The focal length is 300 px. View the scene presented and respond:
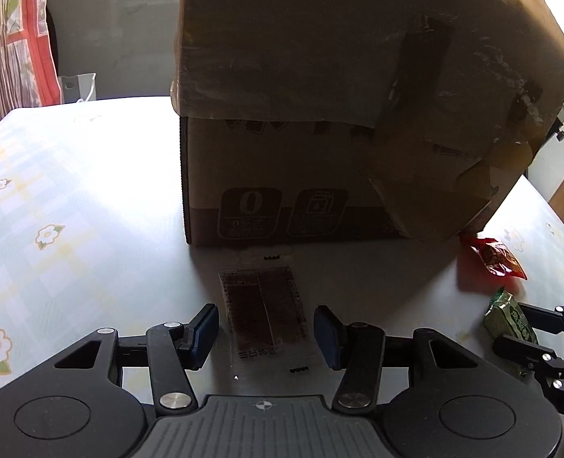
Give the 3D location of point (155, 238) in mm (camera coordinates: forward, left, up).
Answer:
(196, 87, -6)

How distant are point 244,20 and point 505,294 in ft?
0.873

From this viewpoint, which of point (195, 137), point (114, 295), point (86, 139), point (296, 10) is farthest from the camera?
point (86, 139)

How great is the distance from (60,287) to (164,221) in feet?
0.293

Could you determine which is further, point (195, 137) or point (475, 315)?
point (475, 315)

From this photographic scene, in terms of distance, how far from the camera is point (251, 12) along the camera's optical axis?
0.320 ft

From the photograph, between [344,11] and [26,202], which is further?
[26,202]

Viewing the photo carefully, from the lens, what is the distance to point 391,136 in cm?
15.2

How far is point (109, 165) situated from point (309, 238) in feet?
0.625

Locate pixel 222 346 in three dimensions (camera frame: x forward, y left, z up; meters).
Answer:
(0.155, 0.032, -0.064)

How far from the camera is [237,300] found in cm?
17.7

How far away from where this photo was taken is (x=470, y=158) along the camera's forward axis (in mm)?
175

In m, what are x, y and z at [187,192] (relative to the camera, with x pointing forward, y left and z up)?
(0.161, 0.052, 0.021)

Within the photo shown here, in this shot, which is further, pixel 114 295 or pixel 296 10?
pixel 114 295

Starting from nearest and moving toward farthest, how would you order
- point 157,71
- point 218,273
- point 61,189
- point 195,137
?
1. point 195,137
2. point 218,273
3. point 61,189
4. point 157,71

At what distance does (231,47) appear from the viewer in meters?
0.108

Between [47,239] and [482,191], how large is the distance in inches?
11.93

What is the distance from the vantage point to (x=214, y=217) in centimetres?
17.7

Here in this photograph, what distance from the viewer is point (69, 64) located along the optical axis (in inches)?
36.77

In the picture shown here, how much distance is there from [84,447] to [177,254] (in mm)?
159

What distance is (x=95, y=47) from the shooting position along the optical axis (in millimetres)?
940

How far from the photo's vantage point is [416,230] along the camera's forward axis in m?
0.149

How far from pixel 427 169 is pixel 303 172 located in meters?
0.079
